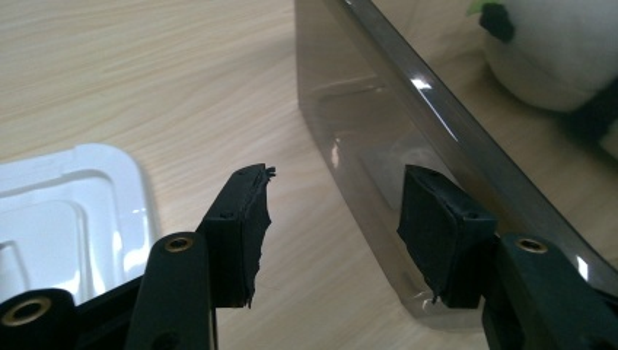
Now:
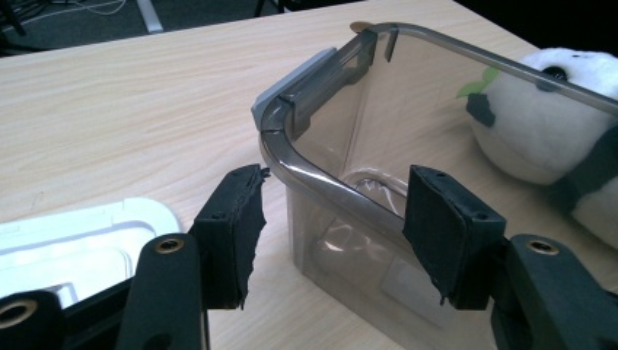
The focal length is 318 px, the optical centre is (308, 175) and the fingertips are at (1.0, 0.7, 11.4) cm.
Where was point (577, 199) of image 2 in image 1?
[612, 120]
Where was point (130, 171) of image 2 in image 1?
[85, 116]
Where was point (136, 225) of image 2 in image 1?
[90, 175]
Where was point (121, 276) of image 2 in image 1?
[73, 233]
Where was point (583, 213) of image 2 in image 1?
[614, 140]
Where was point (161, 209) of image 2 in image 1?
[120, 156]
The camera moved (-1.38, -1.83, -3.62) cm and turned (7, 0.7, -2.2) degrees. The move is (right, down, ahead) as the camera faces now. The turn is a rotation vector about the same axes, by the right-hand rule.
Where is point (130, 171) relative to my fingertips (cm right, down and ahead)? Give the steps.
In image 1: (85, 116)
Lens distortion: small
Without the rotation = (85, 116) rotated by (-7, -0.7, 2.2) degrees = (85, 147)
Parallax in x = 85 - 130 = -45 px
Pixels from centre = 85 - 308 = -223 px
Depth = (focal length · move right - pixels from centre · move ahead) / parallax = (318 · (-1.38) - (-223) · (-3.62)) / (-45) = (-438.84 - 807.26) / (-45) = -1246.1 / (-45) = 27.7 cm
Right of the camera ≈ -15.7 cm
Down from the camera ≈ -0.3 cm
Offset = (right, down, depth) - fingertips = (-15.7, -0.3, 27.7) - (1.0, 0.7, 11.4) = (-16.7, -1.0, 16.3) cm
Between the fingers? no
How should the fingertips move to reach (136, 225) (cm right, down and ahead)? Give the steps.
In image 1: (90, 175)
Lens distortion: small
Without the rotation = (90, 175) rotated by (-7, -0.7, 2.2) degrees = (82, 206)
Parallax in x = 82 - 136 = -54 px
Pixels from centre = 82 - 308 = -226 px
Depth = (focal length · move right - pixels from centre · move ahead) / parallax = (318 · (-1.38) - (-226) · (-3.62)) / (-54) = (-438.84 - 818.12) / (-54) = -1256.96 / (-54) = 23.3 cm
Right of the camera ≈ -12.8 cm
Down from the camera ≈ 3.7 cm
Offset = (right, down, depth) - fingertips = (-12.8, 3.7, 23.3) - (1.0, 0.7, 11.4) = (-13.8, 3.0, 11.9) cm
Between the fingers? no
